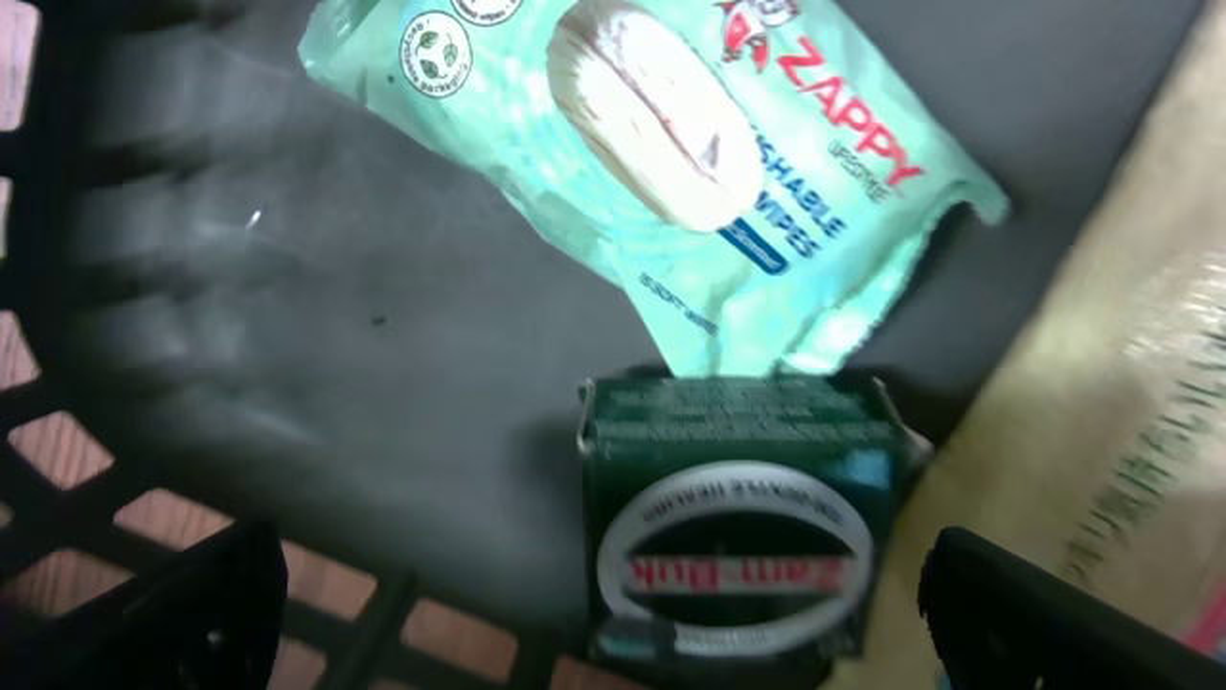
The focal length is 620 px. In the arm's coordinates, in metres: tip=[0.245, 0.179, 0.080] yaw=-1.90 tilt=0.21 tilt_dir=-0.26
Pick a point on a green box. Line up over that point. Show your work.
Green box: at (738, 518)
Where the gripper would land: (615, 498)
Gap right in the image ~ 0.024 m
Gap up in the image ~ -0.005 m
Image right, in the arm's axes = (cos(yaw), sin(yaw)) = (cos(-1.90), sin(-1.90)) = (-0.323, -0.946)
Image up, in the arm's axes = (-sin(yaw), cos(yaw)) = (0.946, -0.323)
Move = gap right * image right + gap up * image up = 0.024 * (-0.323, -0.946) + (-0.005) * (0.946, -0.323) = (-0.012, -0.021) m
New position = tip + move = (0.245, 0.179) + (-0.012, -0.021) = (0.233, 0.158) m
Length of the move = sqrt((-0.012)**2 + (-0.021)**2) = 0.024 m
Already lined up (within 0.02 m)? 0.024 >= 0.02, so no
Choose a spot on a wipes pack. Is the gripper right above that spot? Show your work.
Wipes pack: at (652, 133)
Where the gripper would land: (615, 498)
Gap right in the image ~ 0.006 m
Gap up in the image ~ 0.066 m
Image right, in the arm's axes = (cos(yaw), sin(yaw)) = (cos(-1.90), sin(-1.90)) = (-0.323, -0.946)
Image up, in the arm's axes = (-sin(yaw), cos(yaw)) = (0.946, -0.323)
Move = gap right * image right + gap up * image up = 0.006 * (-0.323, -0.946) + 0.066 * (0.946, -0.323) = (0.060, -0.027) m
New position = tip + move = (0.245, 0.179) + (0.060, -0.027) = (0.305, 0.152) m
Length of the move = sqrt(0.060**2 + (-0.027)**2) = 0.066 m
Lined up (within 0.02 m)? 0.066 >= 0.02, so no
